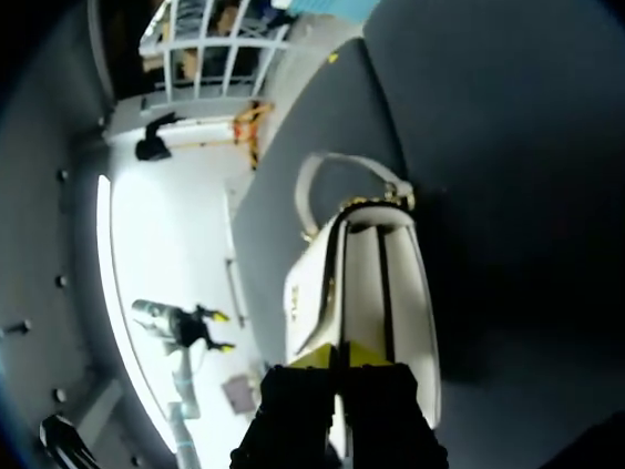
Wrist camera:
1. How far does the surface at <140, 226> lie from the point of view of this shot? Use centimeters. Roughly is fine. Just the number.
254
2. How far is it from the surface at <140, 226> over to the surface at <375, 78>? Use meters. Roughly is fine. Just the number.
3.35
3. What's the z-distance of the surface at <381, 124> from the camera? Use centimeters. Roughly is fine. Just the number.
17
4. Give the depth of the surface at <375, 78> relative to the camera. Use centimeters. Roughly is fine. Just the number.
17
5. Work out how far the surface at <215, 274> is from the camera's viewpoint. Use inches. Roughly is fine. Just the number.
113
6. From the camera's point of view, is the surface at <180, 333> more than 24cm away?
yep
